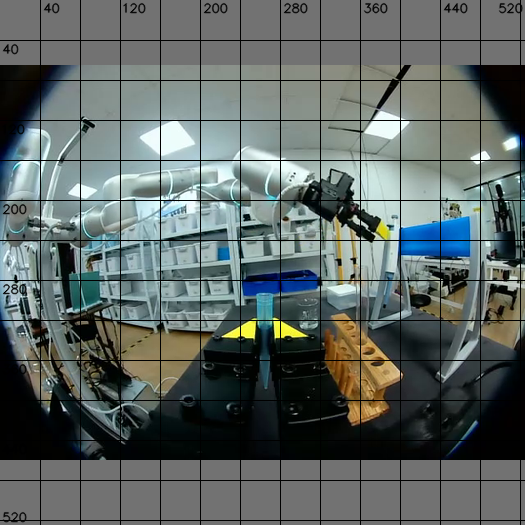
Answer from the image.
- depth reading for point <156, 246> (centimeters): 235.9
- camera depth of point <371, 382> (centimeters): 13.5
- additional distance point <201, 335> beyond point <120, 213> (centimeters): 161.0
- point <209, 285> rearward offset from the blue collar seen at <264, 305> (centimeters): 192.7
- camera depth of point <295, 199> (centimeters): 34.5
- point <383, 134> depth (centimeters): 165.9
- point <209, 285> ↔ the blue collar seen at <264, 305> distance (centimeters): 207.0
